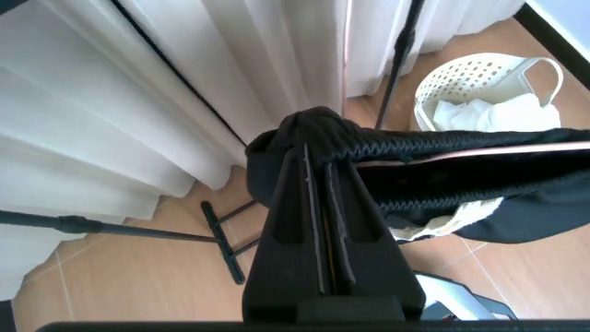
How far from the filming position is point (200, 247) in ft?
4.209

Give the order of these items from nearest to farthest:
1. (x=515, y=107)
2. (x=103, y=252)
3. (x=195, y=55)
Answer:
(x=195, y=55) → (x=515, y=107) → (x=103, y=252)

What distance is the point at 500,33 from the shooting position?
4.637 ft

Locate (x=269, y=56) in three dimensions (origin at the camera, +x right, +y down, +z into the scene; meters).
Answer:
(-0.057, -0.275, 0.749)

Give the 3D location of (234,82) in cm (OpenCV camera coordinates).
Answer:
(-15.7, -22.9, 81.5)

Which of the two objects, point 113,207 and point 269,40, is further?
point 113,207

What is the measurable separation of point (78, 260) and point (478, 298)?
5.247ft

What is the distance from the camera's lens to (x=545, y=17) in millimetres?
1335

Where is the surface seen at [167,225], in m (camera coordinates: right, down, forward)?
(-0.559, 0.263, 1.338)

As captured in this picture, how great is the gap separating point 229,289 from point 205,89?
0.827m

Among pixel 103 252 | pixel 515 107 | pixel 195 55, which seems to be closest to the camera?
pixel 195 55

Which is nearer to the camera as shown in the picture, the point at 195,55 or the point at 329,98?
the point at 195,55

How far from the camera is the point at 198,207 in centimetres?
134.2

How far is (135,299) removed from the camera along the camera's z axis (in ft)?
4.093

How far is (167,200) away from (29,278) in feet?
2.340

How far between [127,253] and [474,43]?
186.7cm

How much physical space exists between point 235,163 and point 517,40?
1.425 metres

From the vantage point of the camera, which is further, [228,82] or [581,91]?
[581,91]

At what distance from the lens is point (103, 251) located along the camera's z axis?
1.343m

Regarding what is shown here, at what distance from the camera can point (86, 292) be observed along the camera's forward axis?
1288mm

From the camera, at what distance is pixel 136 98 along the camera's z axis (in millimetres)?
687

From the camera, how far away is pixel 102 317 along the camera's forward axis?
1246 mm

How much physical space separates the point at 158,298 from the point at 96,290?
29.6 centimetres
